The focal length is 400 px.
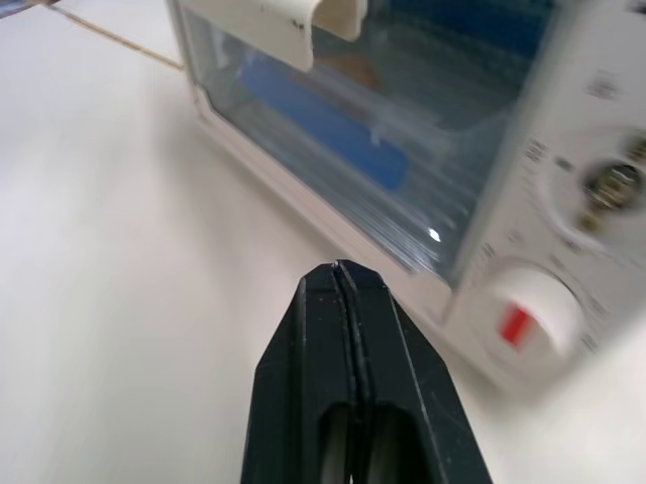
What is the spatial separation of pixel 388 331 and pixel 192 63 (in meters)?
0.254

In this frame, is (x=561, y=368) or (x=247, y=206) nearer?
(x=561, y=368)

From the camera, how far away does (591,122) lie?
104mm

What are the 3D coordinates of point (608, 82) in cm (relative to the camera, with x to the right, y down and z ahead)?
(7.2, -3.9, 9.7)

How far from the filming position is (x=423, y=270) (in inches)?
7.41

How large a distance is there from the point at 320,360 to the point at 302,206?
0.191 m

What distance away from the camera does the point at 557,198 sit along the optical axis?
11.9 cm

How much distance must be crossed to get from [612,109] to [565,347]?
0.079m

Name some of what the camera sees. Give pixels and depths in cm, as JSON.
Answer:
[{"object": "knobs", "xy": [530, 319], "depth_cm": 13.8}]

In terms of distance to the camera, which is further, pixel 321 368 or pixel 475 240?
pixel 475 240

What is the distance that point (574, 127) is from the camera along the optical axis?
10.8 centimetres

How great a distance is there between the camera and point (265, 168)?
10.42 inches

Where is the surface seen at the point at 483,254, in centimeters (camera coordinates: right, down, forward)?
(6.3, 0.5, 15.1)

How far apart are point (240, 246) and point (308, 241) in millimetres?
46

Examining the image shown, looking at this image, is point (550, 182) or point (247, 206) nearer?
point (550, 182)

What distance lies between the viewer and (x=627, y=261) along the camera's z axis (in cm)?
11.2

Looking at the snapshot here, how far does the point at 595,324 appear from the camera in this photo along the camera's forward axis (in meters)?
0.128

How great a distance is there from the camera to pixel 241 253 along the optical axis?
0.266 m
